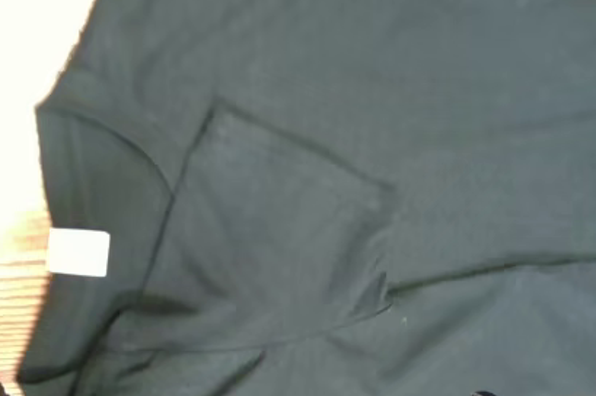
Question: What's the camera's distance to the white label at (79, 246)?
Options: 7.0 inches | 11.9 inches | 20.1 inches
Answer: 11.9 inches

Question: Tell me the width of the white label at (79, 246) in the real world.
Options: 1.4 inches | 0.8 inches
Answer: 1.4 inches

Question: How long would a straight line from the black T-shirt at (376, 159) to the white label at (79, 246) be?
Options: 27.4 inches | 15.2 inches | 4.7 inches | 8.4 inches
Answer: 8.4 inches

Question: What's the range from the camera to the black T-shirt at (376, 159)?
Options: 13.4 inches | 7.8 inches
Answer: 13.4 inches

